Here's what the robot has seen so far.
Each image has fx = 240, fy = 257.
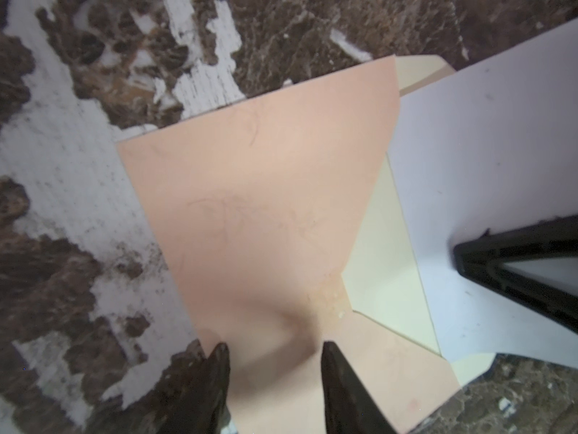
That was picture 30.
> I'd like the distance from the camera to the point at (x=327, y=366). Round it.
Approx. 9 cm
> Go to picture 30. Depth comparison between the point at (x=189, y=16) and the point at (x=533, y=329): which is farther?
The point at (x=533, y=329)
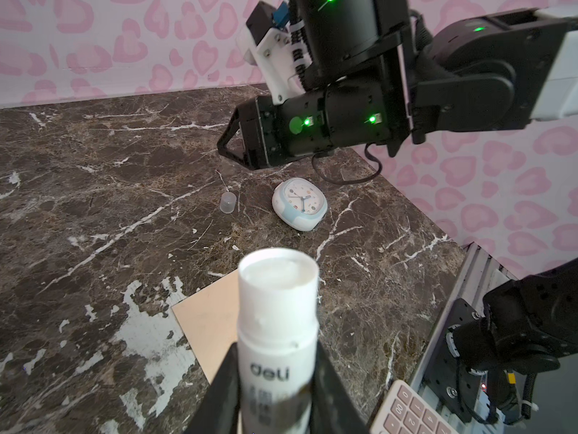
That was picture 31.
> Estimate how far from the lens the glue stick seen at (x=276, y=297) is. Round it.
Approx. 6 cm
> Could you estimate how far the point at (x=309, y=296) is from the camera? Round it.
Approx. 7 cm
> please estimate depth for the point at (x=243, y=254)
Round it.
Approx. 38 cm
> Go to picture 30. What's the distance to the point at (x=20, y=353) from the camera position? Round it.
Approx. 8 cm
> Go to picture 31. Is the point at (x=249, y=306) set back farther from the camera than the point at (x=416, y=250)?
Nope
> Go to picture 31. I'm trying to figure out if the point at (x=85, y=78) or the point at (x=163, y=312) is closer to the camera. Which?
The point at (x=163, y=312)
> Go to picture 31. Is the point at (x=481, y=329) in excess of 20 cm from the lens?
Yep
